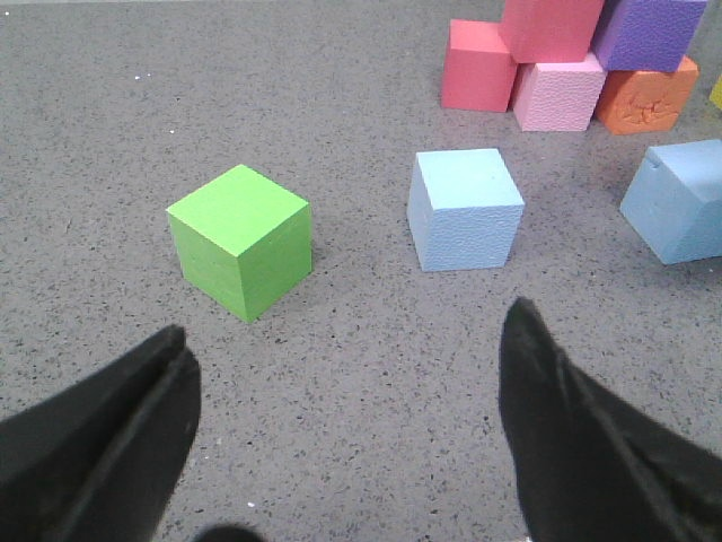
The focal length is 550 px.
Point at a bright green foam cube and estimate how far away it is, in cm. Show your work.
Location: (241, 228)
Edges: (202, 188), (288, 289)
Size in the image = √((288 − 202)² + (289 − 188)²) = 133 px
True size ≈ 8.3 cm
Distance from the camera = focal length × true size ÷ size in the image = 550 × 8.3 ÷ 133 = 34.3 cm
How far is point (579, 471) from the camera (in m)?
0.08
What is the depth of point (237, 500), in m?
0.27
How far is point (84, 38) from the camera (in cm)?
60.0
